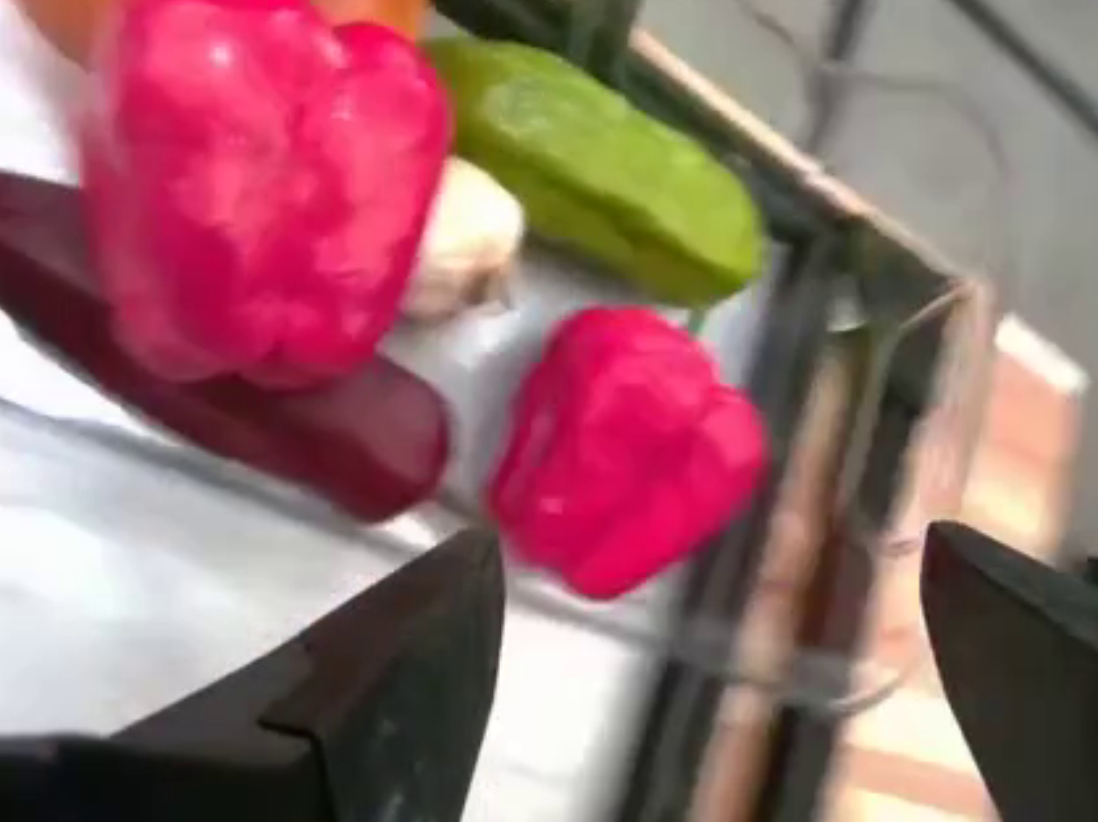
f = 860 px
Does a tool sliding straight from the smooth green cucumber to the long dark purple eggplant move toward the image's right edge?
Answer:
no
If the glossy red bell pepper near (x=626, y=442) drifted to the right in the image and the long dark purple eggplant didn't move, would the two get closer horizontally?
Answer:
no
Which would a tape measure from the camera show a bigger reading for, the long dark purple eggplant or the smooth green cucumber?
Answer:
the smooth green cucumber
Assuming the smooth green cucumber and the long dark purple eggplant were identical in real size, which would cover more pixels, the smooth green cucumber or the long dark purple eggplant?
Answer:
the long dark purple eggplant
